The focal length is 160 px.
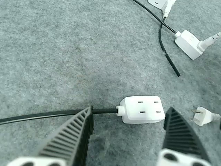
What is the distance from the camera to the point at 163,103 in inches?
8.49

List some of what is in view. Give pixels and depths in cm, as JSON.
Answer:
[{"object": "loose white two-prong plug", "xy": [202, 116], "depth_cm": 21.6}, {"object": "white outlet socket", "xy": [142, 109], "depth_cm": 17.8}, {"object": "grey carpet-like table cover", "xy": [69, 51], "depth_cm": 20.7}]

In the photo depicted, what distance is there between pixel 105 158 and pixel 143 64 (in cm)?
14.2

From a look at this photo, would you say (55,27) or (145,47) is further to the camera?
(145,47)

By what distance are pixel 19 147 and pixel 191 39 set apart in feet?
0.951

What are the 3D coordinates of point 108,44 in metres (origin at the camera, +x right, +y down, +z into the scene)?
(-0.003, -0.058, 0.236)

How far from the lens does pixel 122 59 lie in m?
0.230

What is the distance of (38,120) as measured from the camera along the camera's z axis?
0.517 feet

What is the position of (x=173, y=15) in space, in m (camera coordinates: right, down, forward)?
(0.131, -0.142, 0.332)

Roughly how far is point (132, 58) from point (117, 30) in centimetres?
5.7

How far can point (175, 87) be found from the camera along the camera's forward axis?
0.236 m

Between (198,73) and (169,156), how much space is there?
0.232 meters

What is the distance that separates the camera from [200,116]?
8.62 inches

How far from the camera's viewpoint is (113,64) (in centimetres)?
22.1

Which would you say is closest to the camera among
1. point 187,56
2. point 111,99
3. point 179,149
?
point 179,149

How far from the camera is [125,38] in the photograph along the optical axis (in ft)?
0.832

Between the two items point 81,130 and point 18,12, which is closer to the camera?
point 81,130

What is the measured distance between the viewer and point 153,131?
19.1 cm
